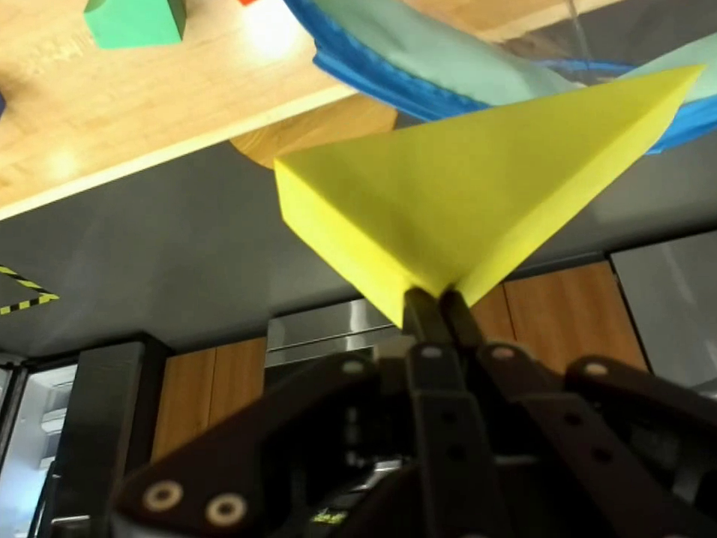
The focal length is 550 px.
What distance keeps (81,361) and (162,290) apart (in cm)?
92.9

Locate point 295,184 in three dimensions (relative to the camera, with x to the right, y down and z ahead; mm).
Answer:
(-22, -29, 192)

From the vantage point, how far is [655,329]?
2.182 meters

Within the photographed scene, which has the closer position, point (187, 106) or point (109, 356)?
point (187, 106)

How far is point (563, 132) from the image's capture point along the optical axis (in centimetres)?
21.6

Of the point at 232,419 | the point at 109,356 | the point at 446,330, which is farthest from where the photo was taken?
the point at 109,356

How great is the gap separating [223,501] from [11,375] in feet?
12.615

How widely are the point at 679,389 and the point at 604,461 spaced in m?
0.039

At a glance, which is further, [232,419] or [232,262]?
[232,262]

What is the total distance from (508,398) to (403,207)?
8.7 centimetres

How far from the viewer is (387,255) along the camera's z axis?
168mm

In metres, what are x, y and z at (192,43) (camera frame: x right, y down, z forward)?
(-0.159, -0.216, 0.522)

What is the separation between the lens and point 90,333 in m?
3.064

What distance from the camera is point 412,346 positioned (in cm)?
13.1

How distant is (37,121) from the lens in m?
0.591

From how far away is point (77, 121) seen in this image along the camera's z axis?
0.592 m

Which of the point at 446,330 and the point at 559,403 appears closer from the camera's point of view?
the point at 559,403

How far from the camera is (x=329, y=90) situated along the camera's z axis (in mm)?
574

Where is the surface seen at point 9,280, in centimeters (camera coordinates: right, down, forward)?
(-168.8, 5.5, 260.6)

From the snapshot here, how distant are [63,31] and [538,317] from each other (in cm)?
209.7

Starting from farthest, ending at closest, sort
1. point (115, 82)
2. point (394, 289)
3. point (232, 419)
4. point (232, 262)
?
point (232, 262) > point (115, 82) > point (394, 289) > point (232, 419)

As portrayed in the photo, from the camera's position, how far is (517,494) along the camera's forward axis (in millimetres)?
87

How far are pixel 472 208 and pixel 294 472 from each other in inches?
4.42
